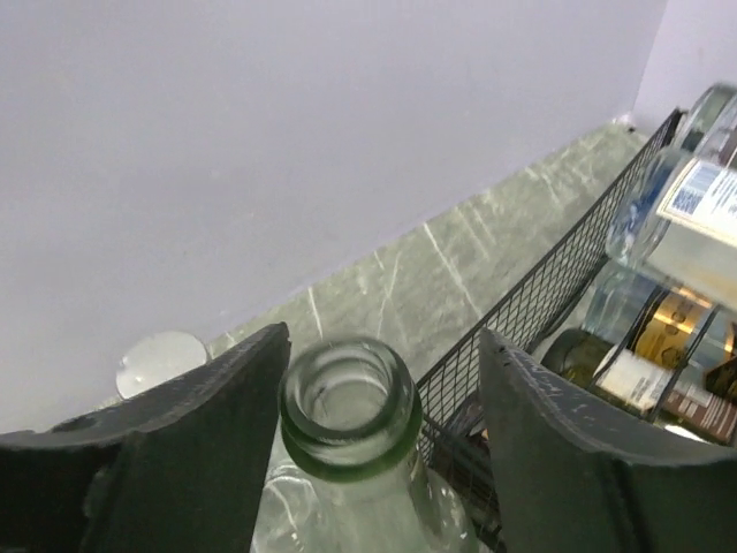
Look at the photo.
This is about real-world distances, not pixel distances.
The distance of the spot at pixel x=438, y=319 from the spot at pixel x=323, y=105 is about 0.22 metres.
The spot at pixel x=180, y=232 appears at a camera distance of 0.41 metres.
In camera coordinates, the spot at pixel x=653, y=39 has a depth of 0.61 metres.
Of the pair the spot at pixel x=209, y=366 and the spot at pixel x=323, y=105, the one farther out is the spot at pixel x=323, y=105.
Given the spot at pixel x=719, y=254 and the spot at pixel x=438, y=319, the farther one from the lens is the spot at pixel x=438, y=319.
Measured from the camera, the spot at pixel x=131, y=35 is 0.31 metres away.
